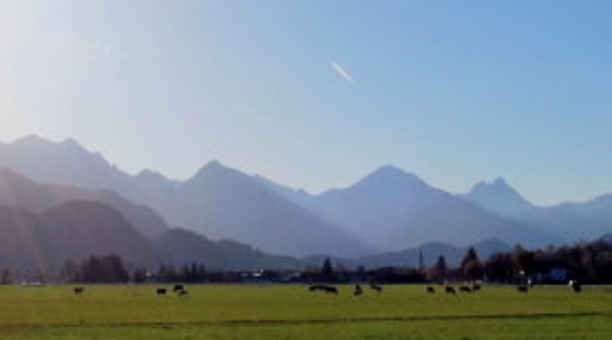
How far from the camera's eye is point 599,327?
65.3 metres

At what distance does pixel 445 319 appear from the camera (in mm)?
78265

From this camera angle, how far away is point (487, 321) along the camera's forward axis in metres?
74.3

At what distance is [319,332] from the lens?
6107 cm

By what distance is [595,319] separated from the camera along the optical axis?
7688 centimetres

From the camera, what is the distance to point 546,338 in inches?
2157

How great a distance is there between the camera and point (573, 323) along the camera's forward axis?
70016mm

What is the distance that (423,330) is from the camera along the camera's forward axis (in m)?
63.3
